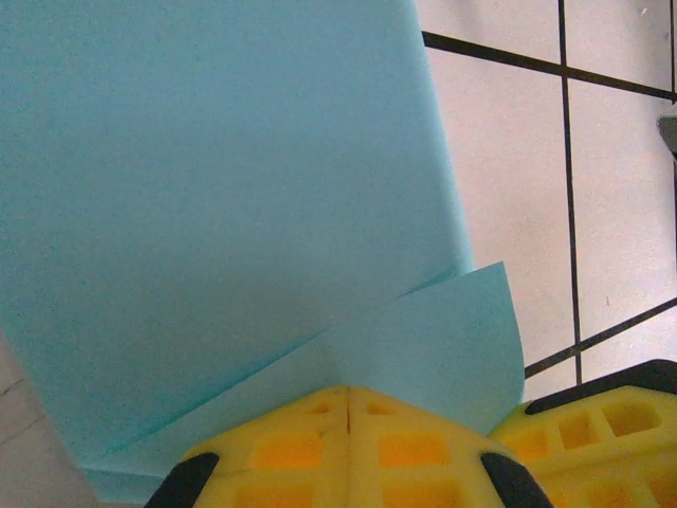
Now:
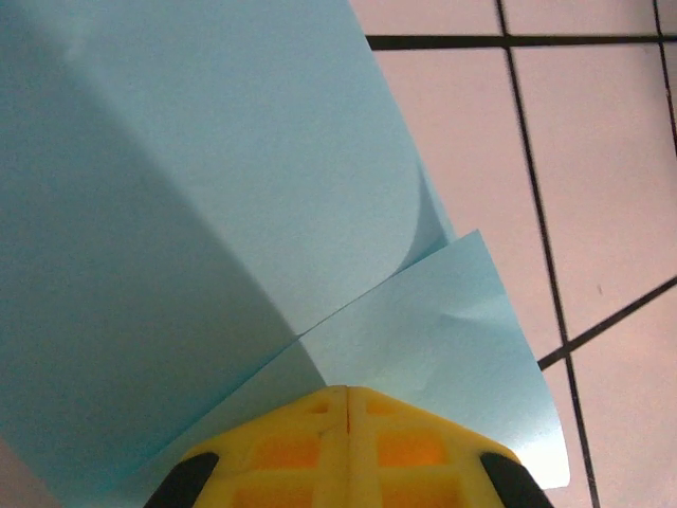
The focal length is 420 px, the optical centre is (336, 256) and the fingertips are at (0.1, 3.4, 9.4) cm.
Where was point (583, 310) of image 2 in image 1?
[594, 316]
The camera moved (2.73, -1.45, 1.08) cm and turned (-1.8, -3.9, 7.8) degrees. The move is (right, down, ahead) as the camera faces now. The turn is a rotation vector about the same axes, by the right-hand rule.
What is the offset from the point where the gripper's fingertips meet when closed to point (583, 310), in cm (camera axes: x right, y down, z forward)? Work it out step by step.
Same point in image 1: (594, 316)
Lens distortion: small
Without the rotation = (594, 316) rotated by (1.8, 3.9, -7.8) degrees = (640, 266)
Shift in x = 640 - 583 = 57 px
Pixels from centre = 640 - 336 = 304 px
Depth = (focal length · move right - pixels from centre · move ahead) / shift = (420 · 2.73 - 304 · 1.08) / 57 = (1146.6 - 328.32) / 57 = 818.28 / 57 = 14.4 cm
Right of the camera = (x - centre x) · depth / focal length = (583 - 336) · 14.4 / 420 = 8.5 cm
Down from the camera = (y - centre y) · depth / focal length = (310 - 256) · 14.4 / 420 = 1.9 cm
From the fingertips = (right, down, depth) - fingertips = (8.5, 1.9, 14.4) - (0.1, 3.4, 9.4) = (8.4, -1.5, 5.0) cm
Between the fingers? no
